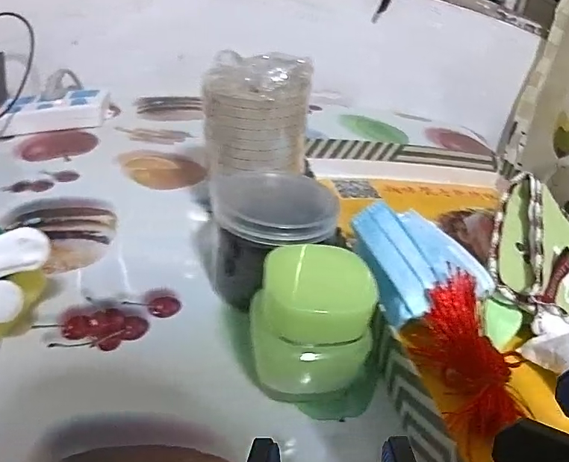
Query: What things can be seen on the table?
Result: Green jar, dark tub with a clear lid, wrapped stack, power strip, and a tray holding blue folded items and a red tassel
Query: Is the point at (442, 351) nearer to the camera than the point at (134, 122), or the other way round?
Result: The point at (442, 351), by the look of it.
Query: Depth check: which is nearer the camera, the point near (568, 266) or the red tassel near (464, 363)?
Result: The red tassel is nearer.
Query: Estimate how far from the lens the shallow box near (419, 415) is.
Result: Approximately 183 mm.
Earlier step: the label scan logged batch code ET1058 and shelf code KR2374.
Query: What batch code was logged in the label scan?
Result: ET1058
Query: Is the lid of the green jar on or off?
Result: The lid is on the green jar.
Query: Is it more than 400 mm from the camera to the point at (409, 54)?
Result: yep
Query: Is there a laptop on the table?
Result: No, there is no laptop in view.
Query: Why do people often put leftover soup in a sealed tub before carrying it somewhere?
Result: A sealed tub keeps the soup from spilling on the way.
